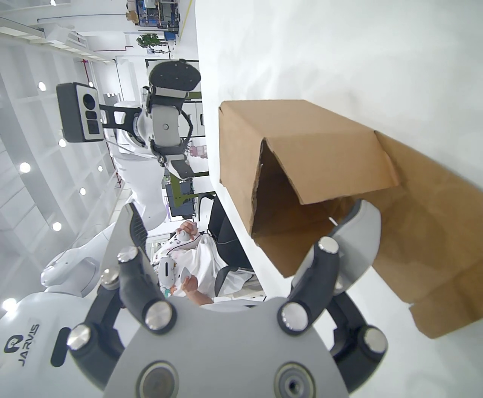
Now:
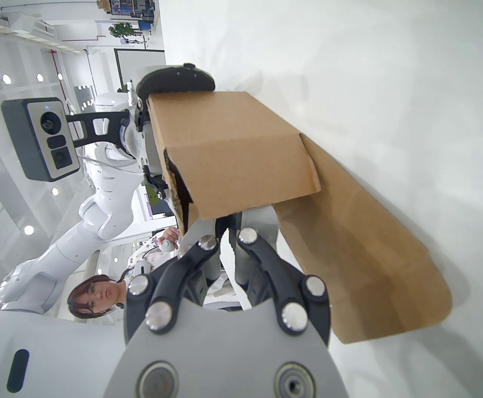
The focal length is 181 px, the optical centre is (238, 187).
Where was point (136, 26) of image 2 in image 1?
[162, 37]
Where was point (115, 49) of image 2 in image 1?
[146, 59]
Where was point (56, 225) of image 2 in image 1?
[82, 223]
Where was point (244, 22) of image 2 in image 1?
[292, 39]
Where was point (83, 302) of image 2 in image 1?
hidden
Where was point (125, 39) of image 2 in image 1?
[151, 49]
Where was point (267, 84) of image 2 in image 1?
[313, 91]
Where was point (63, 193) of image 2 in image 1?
[90, 192]
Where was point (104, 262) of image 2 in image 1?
hidden
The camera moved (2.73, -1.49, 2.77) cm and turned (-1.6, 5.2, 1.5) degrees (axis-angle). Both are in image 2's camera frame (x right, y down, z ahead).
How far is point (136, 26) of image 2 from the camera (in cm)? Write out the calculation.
In image 1: (162, 37)
Lens distortion: too large to triangulate
Depth by eye ≈ 362.5 cm
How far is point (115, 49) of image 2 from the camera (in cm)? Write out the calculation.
In image 1: (146, 59)
Lens distortion: too large to triangulate
Depth by eye ≈ 122.3 cm
